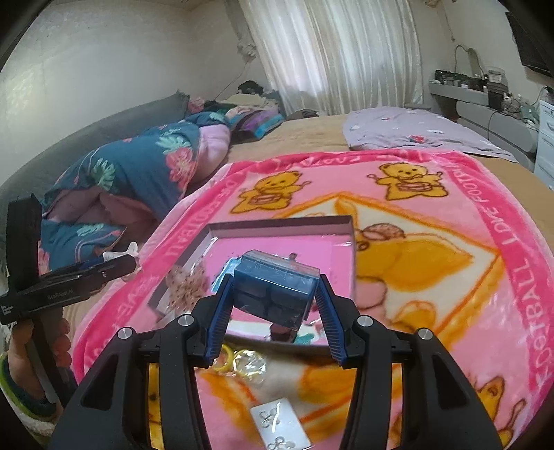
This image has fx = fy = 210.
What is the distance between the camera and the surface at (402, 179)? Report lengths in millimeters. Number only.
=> 464
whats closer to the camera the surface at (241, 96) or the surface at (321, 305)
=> surface at (321, 305)
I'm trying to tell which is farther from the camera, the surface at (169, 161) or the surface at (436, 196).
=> surface at (169, 161)
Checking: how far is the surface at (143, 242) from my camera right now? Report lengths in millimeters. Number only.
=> 590
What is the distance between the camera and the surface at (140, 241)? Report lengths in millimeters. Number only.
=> 603
